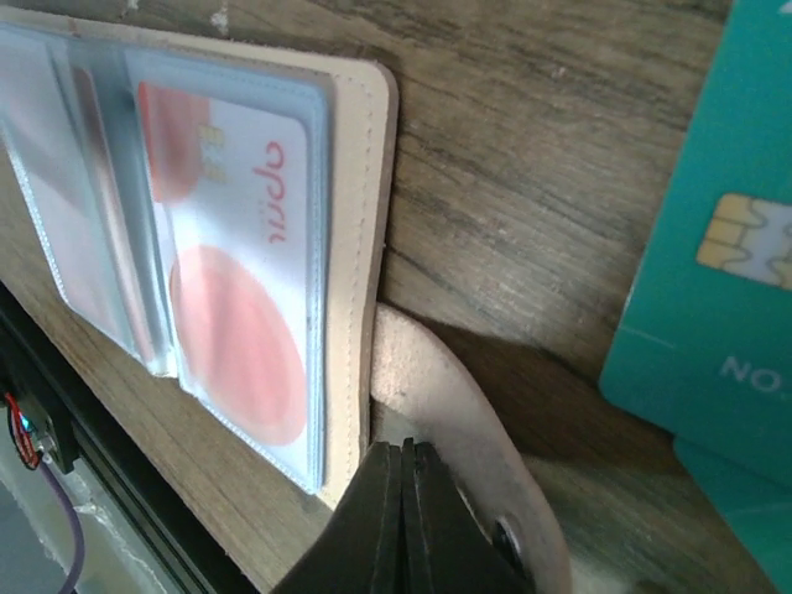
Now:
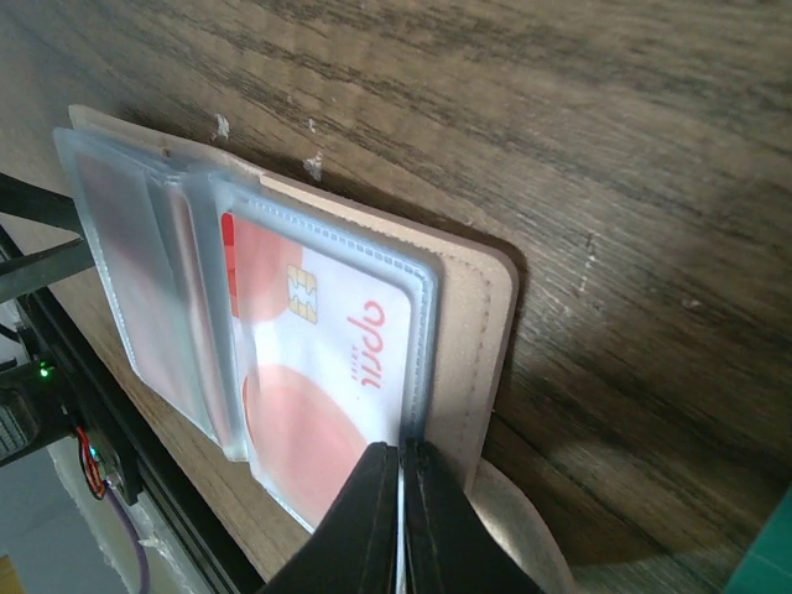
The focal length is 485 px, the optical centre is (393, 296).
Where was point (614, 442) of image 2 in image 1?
[503, 248]
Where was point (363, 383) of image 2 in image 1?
[270, 240]
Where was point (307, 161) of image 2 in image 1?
[214, 16]
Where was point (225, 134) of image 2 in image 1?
[135, 5]
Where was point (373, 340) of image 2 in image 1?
[275, 188]
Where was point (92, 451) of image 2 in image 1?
[23, 421]
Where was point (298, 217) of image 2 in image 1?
[203, 65]
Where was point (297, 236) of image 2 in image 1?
[202, 89]
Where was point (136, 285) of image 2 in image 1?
[50, 188]
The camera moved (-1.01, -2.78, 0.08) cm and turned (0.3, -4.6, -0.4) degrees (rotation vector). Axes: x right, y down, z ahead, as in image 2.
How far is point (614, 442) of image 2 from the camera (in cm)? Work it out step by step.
Match in image 1: (503, 248)
Lens distortion: small
Without the rotation = (503, 248) rotated by (-0.3, 4.6, 0.4) degrees = (545, 250)
Parallax in y = 250 - 442 = -192 px
Pixels from centre = 250 - 296 = -46 px
Depth = (focal length · move down - pixels from centre · move ahead) / parallax = (485 · (-2.78) - (-46) · 0.08) / (-192) = (-1348.3 - (-3.68)) / (-192) = -1344.62 / (-192) = 7.0 cm
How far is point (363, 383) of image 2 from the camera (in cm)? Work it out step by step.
Match in image 1: (270, 240)
Lens distortion: small
Without the rotation = (270, 240) rotated by (-0.3, 4.6, 0.4) degrees = (311, 243)
Parallax in y = 243 - 383 = -140 px
Pixels from centre = 243 - 296 = -53 px
Depth = (focal length · move down - pixels from centre · move ahead) / parallax = (485 · (-2.78) - (-53) · 0.08) / (-140) = (-1348.3 - (-4.24)) / (-140) = -1344.06 / (-140) = 9.6 cm
